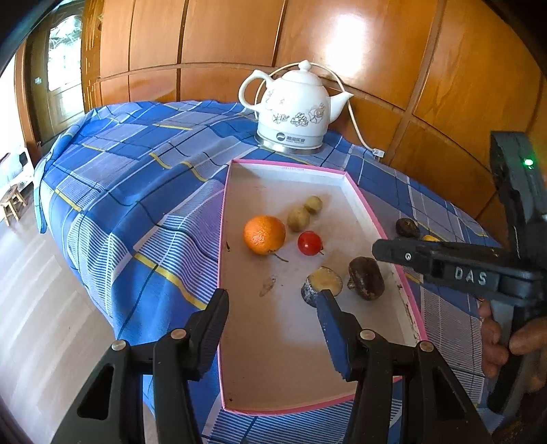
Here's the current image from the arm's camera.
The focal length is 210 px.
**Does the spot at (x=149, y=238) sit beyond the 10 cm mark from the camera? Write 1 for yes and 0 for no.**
1

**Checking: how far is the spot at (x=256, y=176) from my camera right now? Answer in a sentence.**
It's about 31.0 cm away.

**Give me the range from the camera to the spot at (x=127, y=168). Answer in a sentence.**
I'd estimate 30.3 cm.

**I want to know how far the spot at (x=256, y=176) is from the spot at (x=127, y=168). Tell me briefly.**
Estimated: 24.3 cm.

